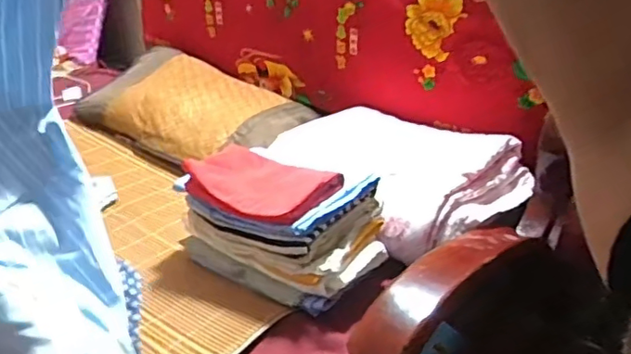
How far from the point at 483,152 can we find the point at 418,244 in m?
0.243

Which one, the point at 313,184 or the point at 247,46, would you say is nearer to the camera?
the point at 313,184

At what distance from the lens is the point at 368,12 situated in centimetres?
122.6

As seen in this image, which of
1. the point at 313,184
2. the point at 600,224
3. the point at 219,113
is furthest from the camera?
the point at 219,113

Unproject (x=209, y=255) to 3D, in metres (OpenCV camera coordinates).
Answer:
(-0.169, 0.125, 0.922)

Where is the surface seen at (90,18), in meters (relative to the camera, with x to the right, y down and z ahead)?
(-0.731, -0.517, 1.879)

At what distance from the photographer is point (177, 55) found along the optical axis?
1.535 metres

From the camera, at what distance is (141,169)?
1.311 m

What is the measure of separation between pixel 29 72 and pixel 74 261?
0.419ft

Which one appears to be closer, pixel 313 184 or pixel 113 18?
pixel 313 184

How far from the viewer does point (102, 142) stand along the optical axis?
1.413 m

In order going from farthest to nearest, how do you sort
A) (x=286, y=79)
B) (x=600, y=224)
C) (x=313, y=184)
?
(x=286, y=79) > (x=313, y=184) > (x=600, y=224)

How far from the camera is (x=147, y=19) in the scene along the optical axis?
5.712ft

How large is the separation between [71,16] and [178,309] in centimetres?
139.4

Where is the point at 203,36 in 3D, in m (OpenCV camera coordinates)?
(-0.311, -0.391, 1.609)

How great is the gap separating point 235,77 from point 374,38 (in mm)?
478

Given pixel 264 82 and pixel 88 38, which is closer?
pixel 264 82

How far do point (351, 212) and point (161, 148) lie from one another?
605 millimetres

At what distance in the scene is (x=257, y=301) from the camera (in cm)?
86.0

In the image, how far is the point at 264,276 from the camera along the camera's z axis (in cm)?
85.9

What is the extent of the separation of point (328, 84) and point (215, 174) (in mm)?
577

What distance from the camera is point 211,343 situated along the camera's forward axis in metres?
0.770

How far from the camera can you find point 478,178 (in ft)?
3.110
